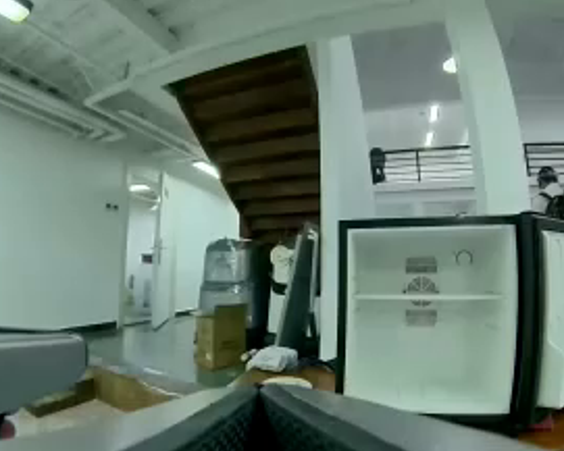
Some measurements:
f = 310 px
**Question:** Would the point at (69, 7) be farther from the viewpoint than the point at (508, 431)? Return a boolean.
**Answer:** true

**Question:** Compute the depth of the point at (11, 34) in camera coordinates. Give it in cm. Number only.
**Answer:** 218

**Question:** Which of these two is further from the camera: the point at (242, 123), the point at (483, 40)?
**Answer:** point at (242, 123)

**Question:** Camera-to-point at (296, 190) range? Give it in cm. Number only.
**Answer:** 402

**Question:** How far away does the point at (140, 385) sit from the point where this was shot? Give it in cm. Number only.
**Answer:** 226

